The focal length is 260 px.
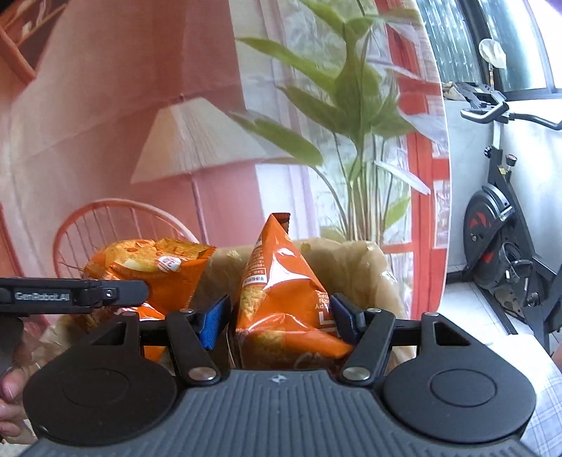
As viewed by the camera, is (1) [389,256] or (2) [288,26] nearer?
(2) [288,26]

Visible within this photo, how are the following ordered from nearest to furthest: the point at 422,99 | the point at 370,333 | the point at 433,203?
the point at 370,333 → the point at 422,99 → the point at 433,203

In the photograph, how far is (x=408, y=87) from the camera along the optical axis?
15.09 inches

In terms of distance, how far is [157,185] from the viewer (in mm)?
409

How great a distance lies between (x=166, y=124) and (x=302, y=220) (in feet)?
0.930

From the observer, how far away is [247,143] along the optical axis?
1.321ft

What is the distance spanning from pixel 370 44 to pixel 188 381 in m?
0.510

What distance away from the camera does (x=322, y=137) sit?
0.410 metres

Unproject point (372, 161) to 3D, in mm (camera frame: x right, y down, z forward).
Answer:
(161, -123, 417)

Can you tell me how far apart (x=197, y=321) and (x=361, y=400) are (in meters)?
0.067

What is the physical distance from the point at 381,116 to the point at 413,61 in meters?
0.147

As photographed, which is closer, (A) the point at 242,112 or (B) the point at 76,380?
(B) the point at 76,380

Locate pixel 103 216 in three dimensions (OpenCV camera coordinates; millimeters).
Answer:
(-328, -31, 415)

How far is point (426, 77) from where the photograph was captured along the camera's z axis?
377 mm

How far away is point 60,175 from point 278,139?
43.3 cm

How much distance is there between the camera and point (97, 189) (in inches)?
15.64

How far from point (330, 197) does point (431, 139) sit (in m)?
0.235

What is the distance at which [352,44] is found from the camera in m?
0.355

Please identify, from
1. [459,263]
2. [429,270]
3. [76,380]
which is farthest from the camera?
[459,263]

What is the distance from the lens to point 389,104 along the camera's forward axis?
39.1 centimetres

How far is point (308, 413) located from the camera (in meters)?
0.044

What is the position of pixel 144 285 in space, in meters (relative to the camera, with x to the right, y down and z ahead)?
(-0.100, 0.039, 0.176)

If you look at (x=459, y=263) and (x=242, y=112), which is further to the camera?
(x=459, y=263)
